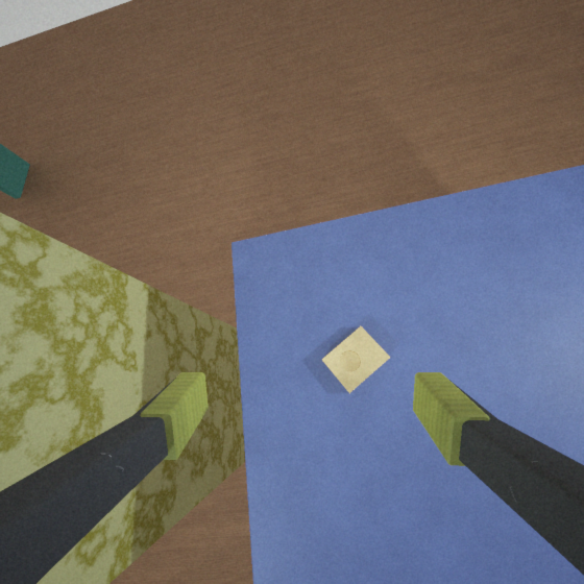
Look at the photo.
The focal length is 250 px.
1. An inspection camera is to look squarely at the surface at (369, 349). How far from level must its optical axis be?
~90°
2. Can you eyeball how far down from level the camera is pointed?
~69°
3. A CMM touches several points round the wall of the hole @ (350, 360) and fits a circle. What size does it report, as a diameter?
~3 cm
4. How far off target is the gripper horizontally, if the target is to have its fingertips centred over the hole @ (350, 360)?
~5 cm
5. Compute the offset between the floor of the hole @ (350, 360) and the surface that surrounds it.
~1 cm
